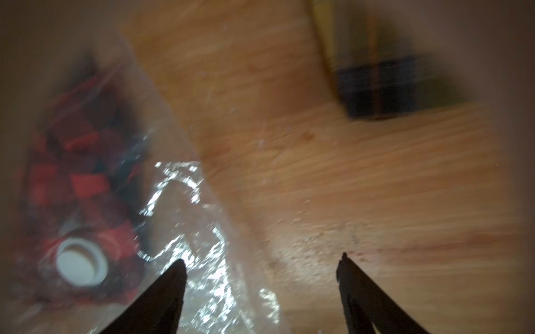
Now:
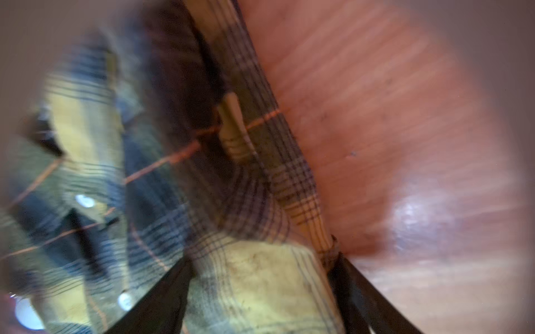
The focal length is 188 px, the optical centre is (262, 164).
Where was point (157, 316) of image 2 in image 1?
on the gripper
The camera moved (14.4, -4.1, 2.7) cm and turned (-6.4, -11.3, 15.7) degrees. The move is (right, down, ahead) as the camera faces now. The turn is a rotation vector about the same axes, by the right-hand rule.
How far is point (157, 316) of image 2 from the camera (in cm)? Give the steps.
In image 1: it moves with the camera, so can't triangulate
Estimated depth ≈ 6.8 cm
